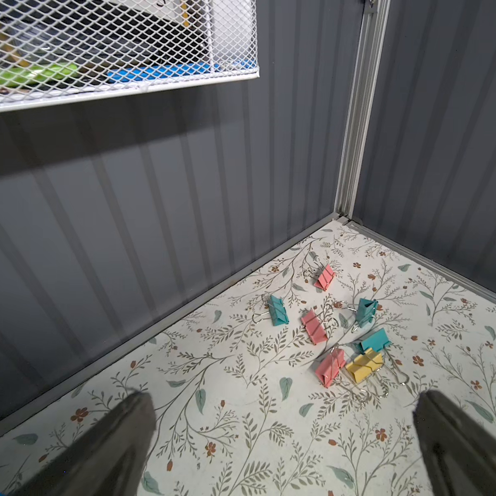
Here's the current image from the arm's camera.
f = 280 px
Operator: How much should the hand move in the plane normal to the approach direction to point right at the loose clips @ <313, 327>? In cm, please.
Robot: 5.3 cm right, then 22.5 cm down.
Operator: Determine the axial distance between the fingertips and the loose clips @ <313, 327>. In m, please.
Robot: 0.287 m.
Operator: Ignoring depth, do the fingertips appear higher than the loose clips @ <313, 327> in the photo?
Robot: No.
